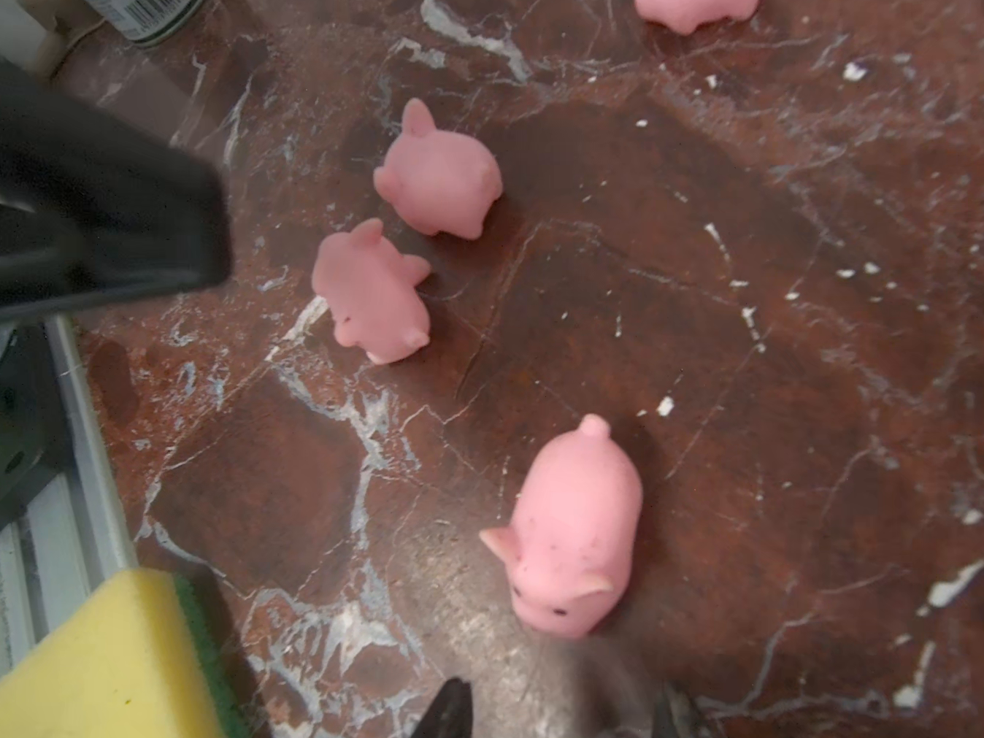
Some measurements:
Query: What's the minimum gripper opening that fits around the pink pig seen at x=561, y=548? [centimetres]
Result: 3cm.
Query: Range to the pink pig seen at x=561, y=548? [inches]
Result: 4in.
